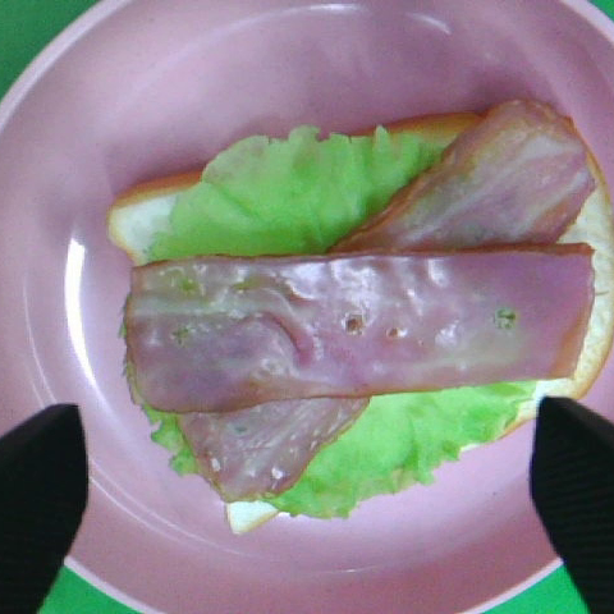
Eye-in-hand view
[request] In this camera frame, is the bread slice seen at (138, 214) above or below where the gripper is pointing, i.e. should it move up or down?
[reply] up
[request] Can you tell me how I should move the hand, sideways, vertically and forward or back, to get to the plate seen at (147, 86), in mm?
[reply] 41 mm left / 61 mm up / 72 mm forward
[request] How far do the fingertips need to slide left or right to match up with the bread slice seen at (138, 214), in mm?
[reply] 43 mm left
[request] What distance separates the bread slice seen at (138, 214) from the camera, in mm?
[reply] 164 mm
